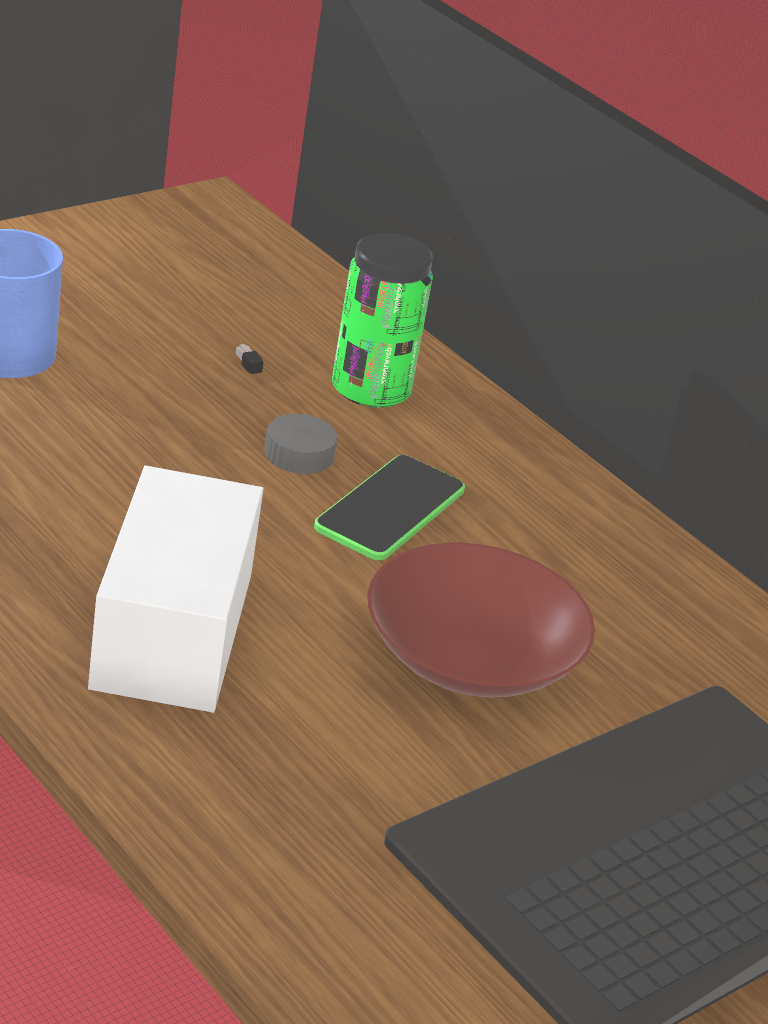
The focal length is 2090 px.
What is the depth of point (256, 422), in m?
1.809
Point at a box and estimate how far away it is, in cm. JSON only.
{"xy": [175, 589], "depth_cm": 146.0}
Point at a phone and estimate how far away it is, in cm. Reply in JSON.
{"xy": [389, 507], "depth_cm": 171.9}
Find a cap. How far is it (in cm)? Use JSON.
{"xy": [300, 443], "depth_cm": 175.3}
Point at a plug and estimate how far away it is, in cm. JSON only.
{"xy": [250, 359], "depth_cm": 186.7}
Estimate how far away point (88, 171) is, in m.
2.233
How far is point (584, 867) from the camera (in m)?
1.399
